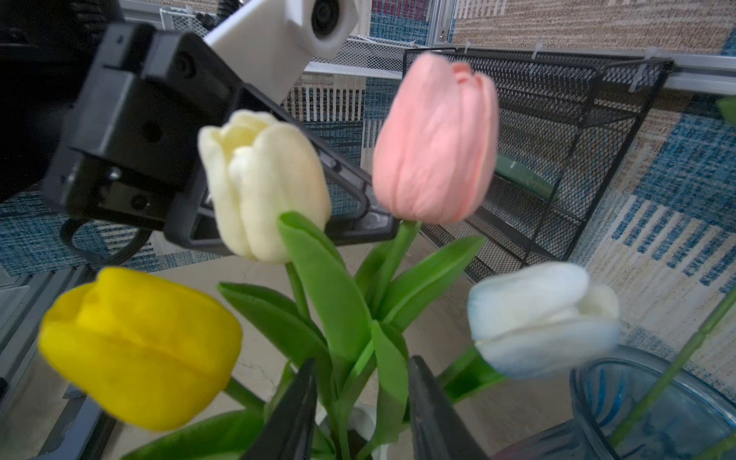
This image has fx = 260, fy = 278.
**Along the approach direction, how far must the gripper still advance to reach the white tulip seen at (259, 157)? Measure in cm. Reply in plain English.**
Looks like 0.9 cm.

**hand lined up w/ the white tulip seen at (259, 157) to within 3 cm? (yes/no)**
no

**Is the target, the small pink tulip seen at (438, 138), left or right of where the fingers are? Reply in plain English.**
Right, as far as I can tell.

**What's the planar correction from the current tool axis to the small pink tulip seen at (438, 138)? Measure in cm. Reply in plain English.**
It's 2.1 cm right and 7.6 cm up in the gripper's frame.

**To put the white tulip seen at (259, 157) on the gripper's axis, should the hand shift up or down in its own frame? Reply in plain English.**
In the gripper's frame, the vertical direction toward the white tulip seen at (259, 157) is up.

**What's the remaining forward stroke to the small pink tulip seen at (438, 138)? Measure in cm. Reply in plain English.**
Something like 1.6 cm.

